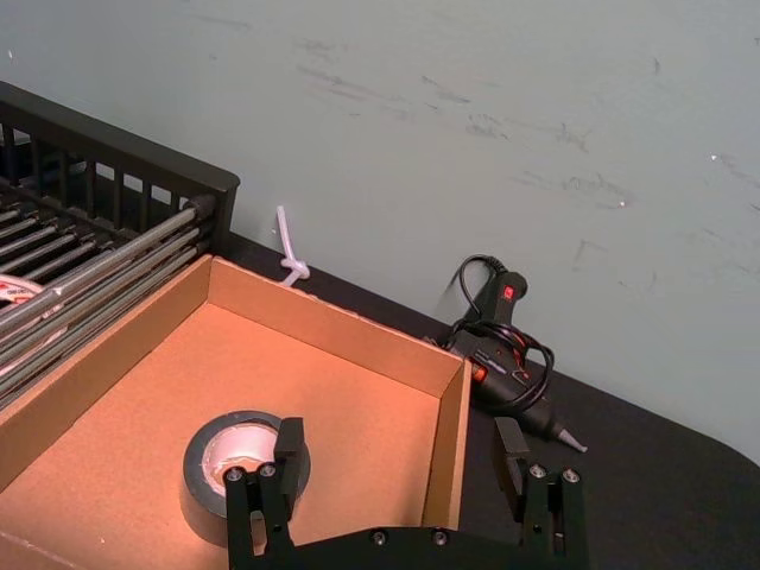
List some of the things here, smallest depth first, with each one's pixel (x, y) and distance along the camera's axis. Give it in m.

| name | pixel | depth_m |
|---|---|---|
| cardboard box | [92, 454] | 0.226 |
| roll of gray tape | [246, 439] | 0.236 |
| black dish rack | [99, 215] | 0.354 |
| white zip tie | [298, 268] | 0.396 |

